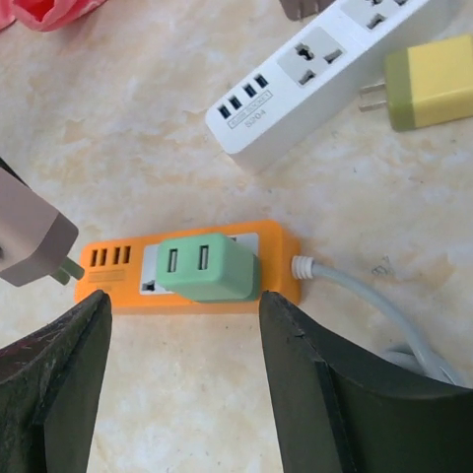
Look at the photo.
Input: Sorting the yellow plug located at column 433, row 76 and the teal plug located at column 206, row 265 by pixel row counted from the top, largest first, which ends up first in the list: the teal plug located at column 206, row 265 or the yellow plug located at column 433, row 76?
Output: the teal plug
Input: Sweeping a sheet leftward across the whole view, which ends up covered first: the yellow plug located at column 433, row 76 or the teal plug located at column 206, row 265?
Output: the yellow plug
Input: In this photo, which edge of the yellow plug located at column 433, row 76 faces toward the teal plug located at column 206, row 265: right or left?
Output: left
Input: In pixel coordinates where y counts downward from the top row, which of the teal plug located at column 206, row 265 or the yellow plug located at column 433, row 76 has the smaller y value?
Output: the yellow plug
